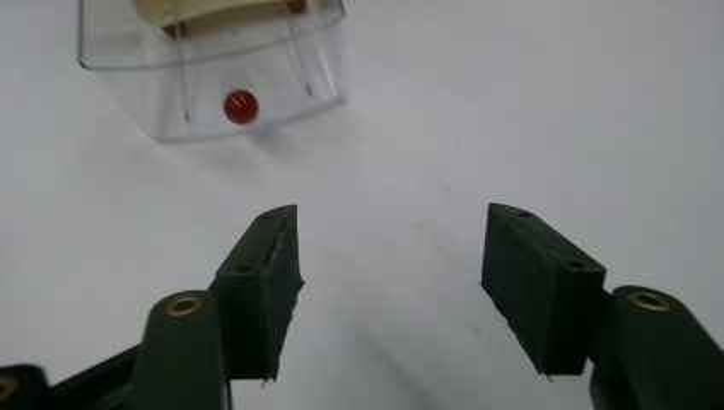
> Estimate the true distance between the surface at (x=607, y=96) and the small red knob at (x=241, y=106). Report lengths in m. Leave out the unit.
0.215
> Please report the distance between the lens and the small red knob at (x=241, y=106). Report lengths in m. Leave out the unit.
0.180
> What's the length of the vector from the surface at (x=43, y=58) to the surface at (x=262, y=388)? Report lengths in m. Leave out the unit.
0.293
> From where this photo was taken, how far away is the surface at (x=262, y=388)? Report lengths in m. Leave out the unit.
0.145
> Distance from camera: which is greater, the surface at (x=426, y=303) or the surface at (x=607, y=96)?
surface at (x=607, y=96)
